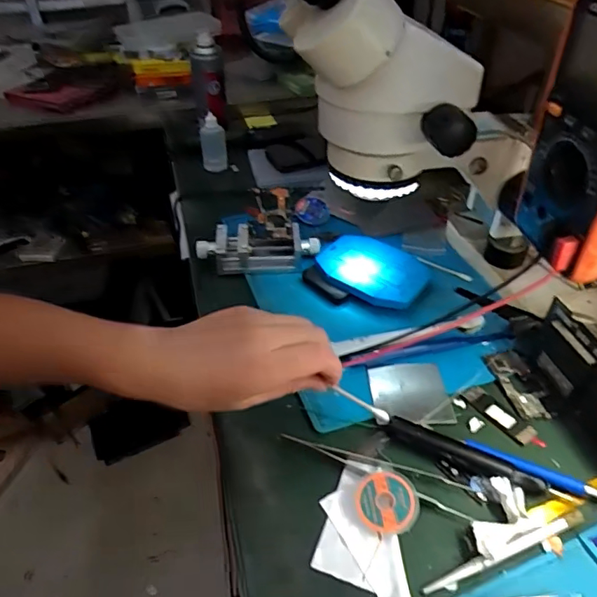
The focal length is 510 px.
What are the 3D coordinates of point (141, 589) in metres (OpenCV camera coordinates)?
(-0.314, 0.585, 1.033)

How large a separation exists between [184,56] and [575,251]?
76.1cm

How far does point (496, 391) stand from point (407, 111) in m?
0.26

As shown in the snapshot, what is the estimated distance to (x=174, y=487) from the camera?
117.1 centimetres

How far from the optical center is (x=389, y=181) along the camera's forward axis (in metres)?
0.44

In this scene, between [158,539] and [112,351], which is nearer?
[112,351]

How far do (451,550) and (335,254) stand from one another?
32.9 centimetres

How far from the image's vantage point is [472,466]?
0.40 metres

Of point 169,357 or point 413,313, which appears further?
point 413,313

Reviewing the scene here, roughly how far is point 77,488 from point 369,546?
3.400ft

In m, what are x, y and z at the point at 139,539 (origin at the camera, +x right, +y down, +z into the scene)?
(-0.341, 0.517, 1.106)

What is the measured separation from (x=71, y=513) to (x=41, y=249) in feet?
1.96

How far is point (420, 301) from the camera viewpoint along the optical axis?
1.762 feet

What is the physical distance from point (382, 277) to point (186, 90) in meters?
0.57

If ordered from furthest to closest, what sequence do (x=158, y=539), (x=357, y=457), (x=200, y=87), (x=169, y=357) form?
(x=158, y=539)
(x=200, y=87)
(x=357, y=457)
(x=169, y=357)

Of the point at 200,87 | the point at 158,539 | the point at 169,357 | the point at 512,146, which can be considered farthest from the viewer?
the point at 158,539

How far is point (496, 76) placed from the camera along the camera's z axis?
894mm

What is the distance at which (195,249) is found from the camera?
0.59 metres

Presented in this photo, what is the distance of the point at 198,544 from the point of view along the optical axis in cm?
108.0

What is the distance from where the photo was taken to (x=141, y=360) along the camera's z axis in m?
0.37

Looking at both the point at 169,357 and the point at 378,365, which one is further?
the point at 378,365

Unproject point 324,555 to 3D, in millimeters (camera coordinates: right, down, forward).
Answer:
(18, 178, 356)

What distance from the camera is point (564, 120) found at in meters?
0.33
